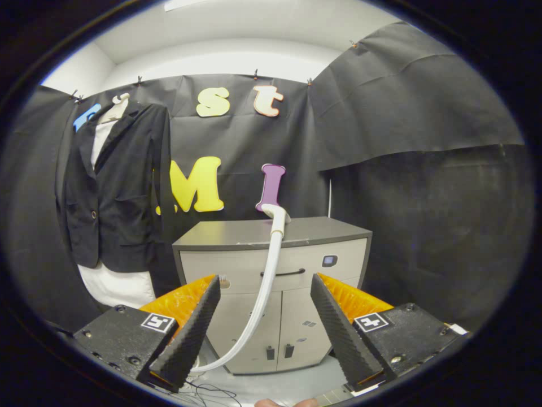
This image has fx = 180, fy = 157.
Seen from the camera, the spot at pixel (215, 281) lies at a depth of 5.1 inches.
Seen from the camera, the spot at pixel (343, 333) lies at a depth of 2.6 inches.
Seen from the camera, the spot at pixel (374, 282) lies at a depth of 25.7 inches.
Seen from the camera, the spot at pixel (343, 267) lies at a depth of 18.1 inches.
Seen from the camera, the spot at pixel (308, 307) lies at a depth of 17.9 inches.
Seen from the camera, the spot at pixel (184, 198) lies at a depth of 32.8 inches.
